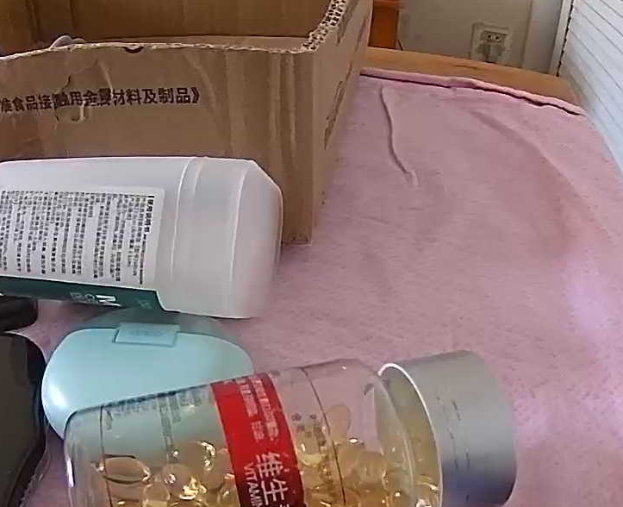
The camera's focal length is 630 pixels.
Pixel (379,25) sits 0.911 m from the camera.
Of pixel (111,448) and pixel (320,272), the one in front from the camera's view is pixel (111,448).
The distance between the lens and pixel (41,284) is 0.170 m.
